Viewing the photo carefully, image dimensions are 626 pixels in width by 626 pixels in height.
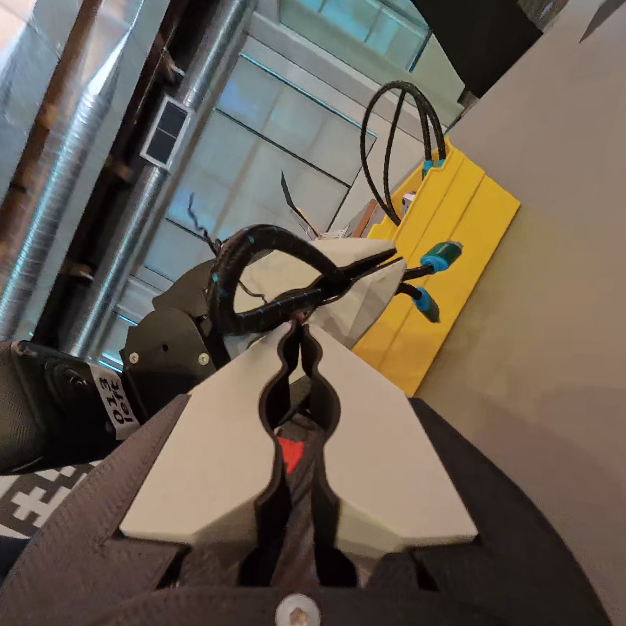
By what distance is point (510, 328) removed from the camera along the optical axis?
0.998ft

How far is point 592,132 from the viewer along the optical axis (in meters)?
0.359

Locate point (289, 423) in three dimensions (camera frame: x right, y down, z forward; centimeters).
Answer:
(-15.5, 72.3, 232.8)

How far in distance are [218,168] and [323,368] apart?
5.604 metres

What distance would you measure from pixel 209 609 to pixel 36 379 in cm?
11.0

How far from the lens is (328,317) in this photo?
0.551 feet

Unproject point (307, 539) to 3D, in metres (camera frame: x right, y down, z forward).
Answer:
(-0.006, 0.264, 0.401)

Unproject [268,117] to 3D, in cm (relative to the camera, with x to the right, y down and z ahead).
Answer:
(-59.2, -247.7, 525.4)

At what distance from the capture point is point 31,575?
2.00 inches

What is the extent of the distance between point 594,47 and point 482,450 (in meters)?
0.467

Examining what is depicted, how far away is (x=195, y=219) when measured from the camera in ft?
16.800

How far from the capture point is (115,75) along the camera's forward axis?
3.042 meters

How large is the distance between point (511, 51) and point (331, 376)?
1.240 meters

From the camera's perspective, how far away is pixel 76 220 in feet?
10.696

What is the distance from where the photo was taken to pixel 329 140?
17.439 feet

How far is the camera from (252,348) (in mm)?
113

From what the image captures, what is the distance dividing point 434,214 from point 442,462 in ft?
1.142
